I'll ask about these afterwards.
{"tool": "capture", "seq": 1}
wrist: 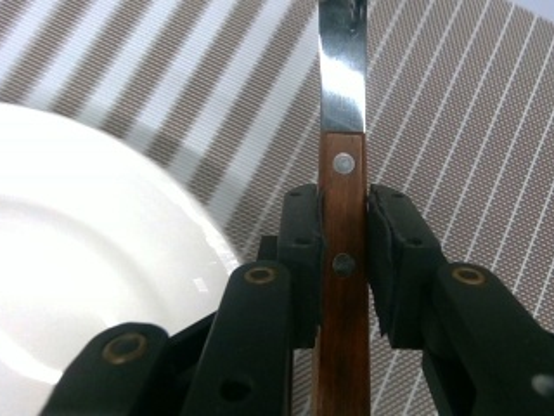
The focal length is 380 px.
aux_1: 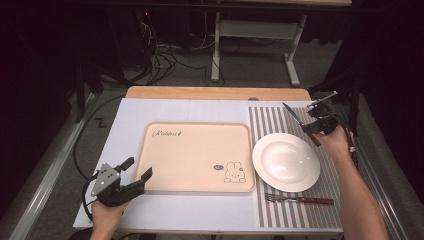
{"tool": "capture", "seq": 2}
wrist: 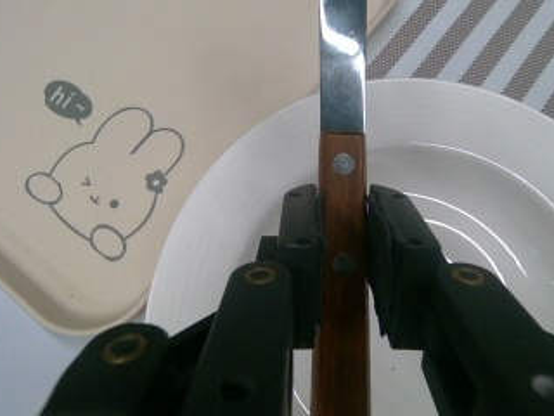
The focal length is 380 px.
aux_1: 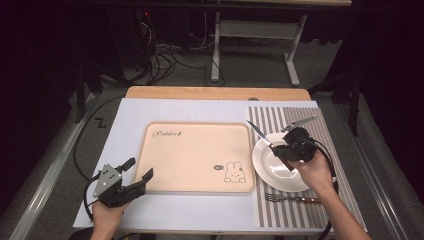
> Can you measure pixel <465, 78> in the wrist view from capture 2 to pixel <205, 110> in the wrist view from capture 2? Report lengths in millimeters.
144
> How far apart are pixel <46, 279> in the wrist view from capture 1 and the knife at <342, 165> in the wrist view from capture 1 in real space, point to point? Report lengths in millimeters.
128
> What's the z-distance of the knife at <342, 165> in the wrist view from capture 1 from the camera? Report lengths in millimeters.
91
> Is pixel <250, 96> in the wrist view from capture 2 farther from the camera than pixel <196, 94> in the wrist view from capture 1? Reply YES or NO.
YES
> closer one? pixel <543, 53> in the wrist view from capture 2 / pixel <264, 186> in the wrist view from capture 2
pixel <264, 186> in the wrist view from capture 2
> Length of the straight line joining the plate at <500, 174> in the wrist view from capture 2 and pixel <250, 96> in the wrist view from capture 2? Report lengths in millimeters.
132
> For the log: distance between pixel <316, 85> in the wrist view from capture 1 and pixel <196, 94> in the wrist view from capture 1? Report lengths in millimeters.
54
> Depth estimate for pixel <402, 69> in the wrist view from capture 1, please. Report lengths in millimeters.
173
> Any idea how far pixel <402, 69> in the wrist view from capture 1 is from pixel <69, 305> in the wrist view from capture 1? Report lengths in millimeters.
175
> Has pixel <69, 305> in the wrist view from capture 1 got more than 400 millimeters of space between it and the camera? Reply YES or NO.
NO
